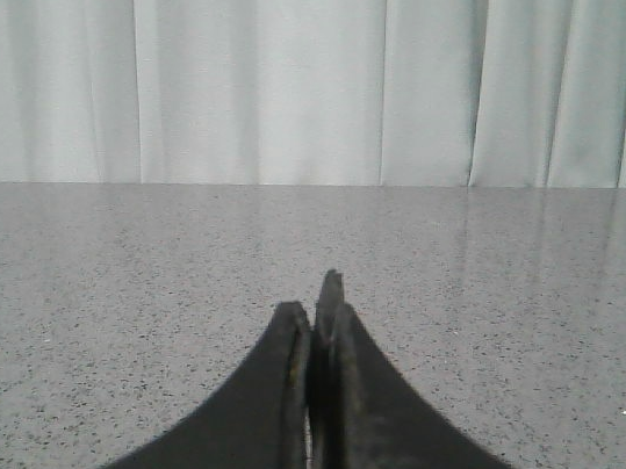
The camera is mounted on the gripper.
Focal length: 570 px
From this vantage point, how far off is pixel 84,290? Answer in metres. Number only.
0.429
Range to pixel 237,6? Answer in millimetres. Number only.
675
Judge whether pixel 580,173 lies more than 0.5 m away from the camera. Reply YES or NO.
YES
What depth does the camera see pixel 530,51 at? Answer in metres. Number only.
0.683
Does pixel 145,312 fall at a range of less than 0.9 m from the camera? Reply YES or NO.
YES
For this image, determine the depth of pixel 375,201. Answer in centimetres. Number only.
67.4
